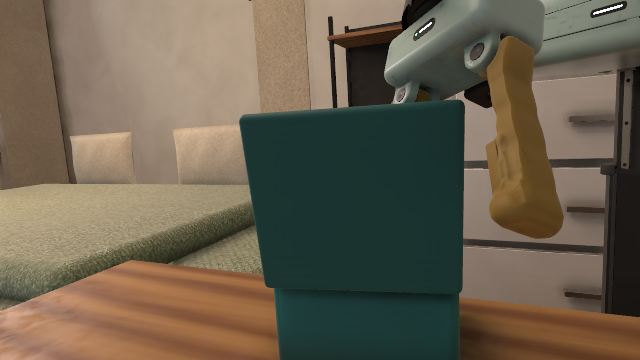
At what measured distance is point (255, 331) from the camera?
35.6 centimetres

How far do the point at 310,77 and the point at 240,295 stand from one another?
2687 mm

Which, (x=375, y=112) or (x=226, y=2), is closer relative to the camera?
(x=375, y=112)

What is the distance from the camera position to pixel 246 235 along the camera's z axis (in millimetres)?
1240

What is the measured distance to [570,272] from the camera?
1070 mm

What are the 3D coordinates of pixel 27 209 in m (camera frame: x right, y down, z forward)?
(-1.103, 0.111, 1.497)

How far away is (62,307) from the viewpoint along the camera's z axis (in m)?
0.43

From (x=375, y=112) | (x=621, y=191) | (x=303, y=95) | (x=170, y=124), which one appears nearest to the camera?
(x=375, y=112)

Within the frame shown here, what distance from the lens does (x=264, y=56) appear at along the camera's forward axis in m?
3.09

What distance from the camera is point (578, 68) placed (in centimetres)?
51.8

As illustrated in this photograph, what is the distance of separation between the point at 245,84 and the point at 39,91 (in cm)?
222.9

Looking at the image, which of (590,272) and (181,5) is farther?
(181,5)

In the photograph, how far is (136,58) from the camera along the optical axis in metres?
3.63

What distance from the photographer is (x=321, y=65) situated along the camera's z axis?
9.583ft

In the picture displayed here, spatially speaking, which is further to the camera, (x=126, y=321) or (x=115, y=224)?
(x=115, y=224)

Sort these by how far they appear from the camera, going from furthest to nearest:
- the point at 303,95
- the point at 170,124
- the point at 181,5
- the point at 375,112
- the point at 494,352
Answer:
the point at 170,124 > the point at 181,5 > the point at 303,95 > the point at 494,352 > the point at 375,112

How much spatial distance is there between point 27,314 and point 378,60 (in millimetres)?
2502

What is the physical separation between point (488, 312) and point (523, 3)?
0.892ft

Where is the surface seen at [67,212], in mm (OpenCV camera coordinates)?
(-879, 113, 1382)

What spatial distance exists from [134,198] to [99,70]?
286.5 cm

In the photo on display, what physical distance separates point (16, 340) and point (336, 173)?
352 mm

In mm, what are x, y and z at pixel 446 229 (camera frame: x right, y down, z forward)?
(74, 29, 233)

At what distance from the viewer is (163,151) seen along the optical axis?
3.67 m
